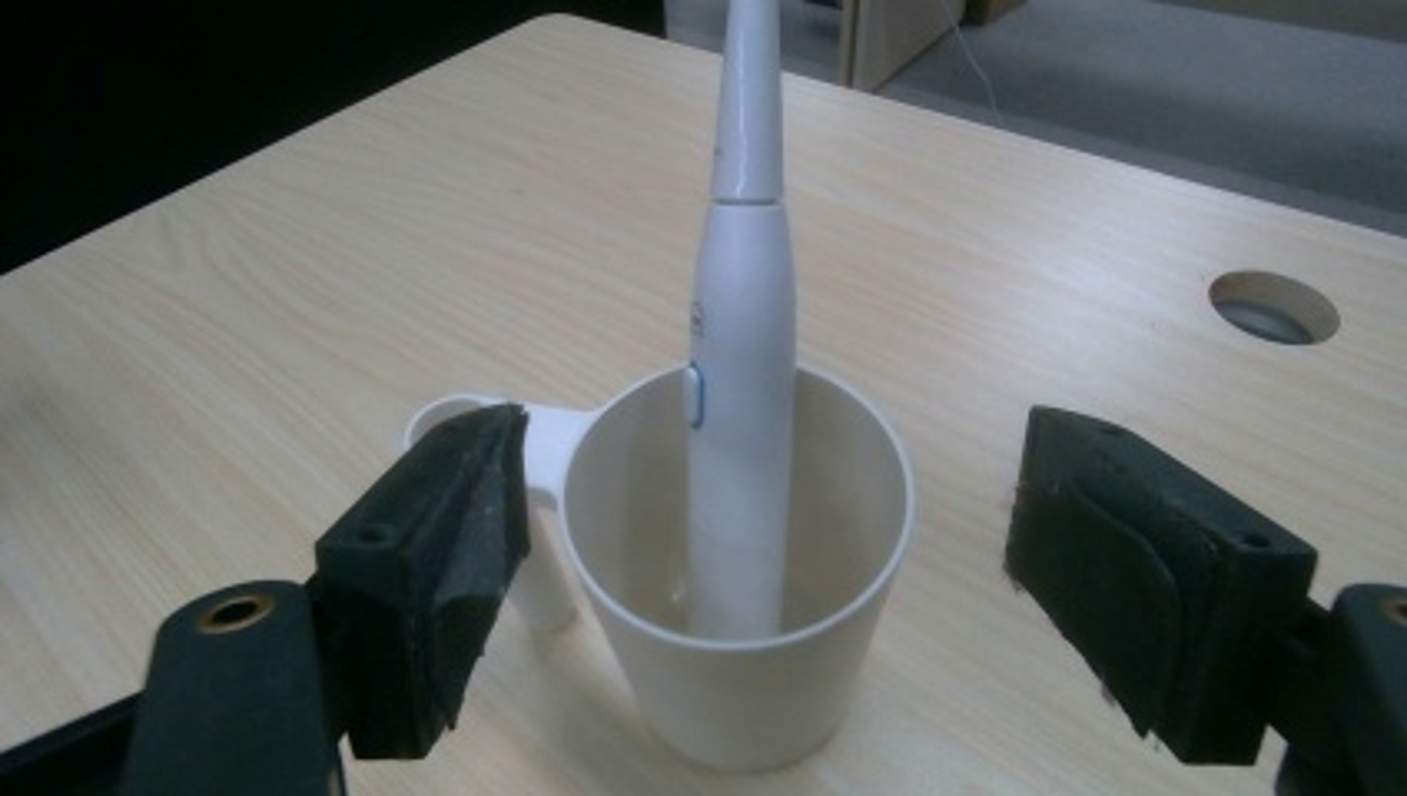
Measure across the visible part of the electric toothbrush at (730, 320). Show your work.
True span ≈ 2.2 cm
Edge pixels: (691, 320), (794, 320)
Span in pixels = 794 - 691 = 103 px
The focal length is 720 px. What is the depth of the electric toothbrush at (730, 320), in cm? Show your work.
Depth = focal length * true span / span in pixels = 720 * 2.2 / 103 = 15.4 cm
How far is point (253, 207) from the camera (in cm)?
42.5
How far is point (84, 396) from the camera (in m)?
0.330
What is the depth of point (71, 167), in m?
0.489
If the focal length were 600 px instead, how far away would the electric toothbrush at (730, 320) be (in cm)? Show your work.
Depth = focal length * true span / span in pixels = 600 * 2.2 / 103 = 12.8 cm
